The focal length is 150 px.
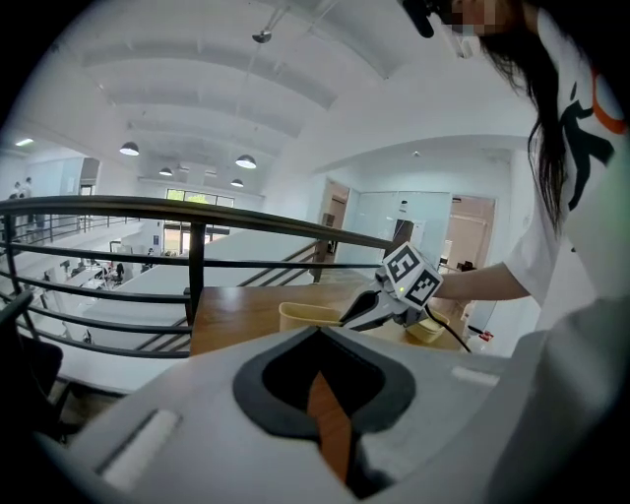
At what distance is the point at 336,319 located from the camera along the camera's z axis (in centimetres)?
30.4

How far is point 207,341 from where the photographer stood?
0.830ft

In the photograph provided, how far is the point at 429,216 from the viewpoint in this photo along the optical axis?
2.62 m

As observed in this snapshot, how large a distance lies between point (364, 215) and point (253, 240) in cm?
302.4

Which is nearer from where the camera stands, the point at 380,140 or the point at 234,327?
the point at 234,327

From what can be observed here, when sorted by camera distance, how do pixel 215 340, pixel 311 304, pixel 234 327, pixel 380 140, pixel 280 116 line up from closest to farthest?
pixel 215 340 < pixel 234 327 < pixel 311 304 < pixel 380 140 < pixel 280 116

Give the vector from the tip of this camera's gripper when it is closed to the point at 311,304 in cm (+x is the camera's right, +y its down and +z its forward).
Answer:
(-3.0, 13.6, 41.2)

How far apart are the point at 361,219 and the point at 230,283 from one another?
351.0 cm

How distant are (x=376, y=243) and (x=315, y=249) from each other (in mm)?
1527

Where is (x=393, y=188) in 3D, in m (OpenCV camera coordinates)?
(1.820, -1.554, 3.175)

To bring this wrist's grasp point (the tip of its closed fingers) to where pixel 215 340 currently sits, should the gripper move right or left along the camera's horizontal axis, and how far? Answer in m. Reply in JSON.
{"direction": "left", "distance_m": 0.237}

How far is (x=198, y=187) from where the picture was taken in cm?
452.7

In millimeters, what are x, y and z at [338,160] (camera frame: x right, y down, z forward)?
(340, -1526, 2209)

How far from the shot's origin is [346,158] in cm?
207.2

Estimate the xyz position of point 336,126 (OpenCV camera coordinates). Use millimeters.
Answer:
(342, -2330, 2225)

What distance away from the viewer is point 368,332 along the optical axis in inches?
16.45

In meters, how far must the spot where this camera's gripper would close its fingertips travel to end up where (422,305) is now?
0.18

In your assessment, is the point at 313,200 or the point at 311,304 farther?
the point at 313,200

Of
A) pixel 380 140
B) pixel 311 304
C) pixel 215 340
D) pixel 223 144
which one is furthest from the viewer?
pixel 223 144

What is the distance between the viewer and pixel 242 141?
359.0 centimetres

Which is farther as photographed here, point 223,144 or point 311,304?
point 223,144

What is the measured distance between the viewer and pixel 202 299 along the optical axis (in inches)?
15.08

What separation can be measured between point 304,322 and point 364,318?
4.07 inches

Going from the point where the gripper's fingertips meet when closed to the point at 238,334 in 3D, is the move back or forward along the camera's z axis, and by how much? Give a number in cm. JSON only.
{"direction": "forward", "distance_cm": 19.6}

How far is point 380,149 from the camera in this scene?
1558mm

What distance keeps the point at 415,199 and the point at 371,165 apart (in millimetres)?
1560

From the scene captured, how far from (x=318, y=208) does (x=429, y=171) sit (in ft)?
8.65
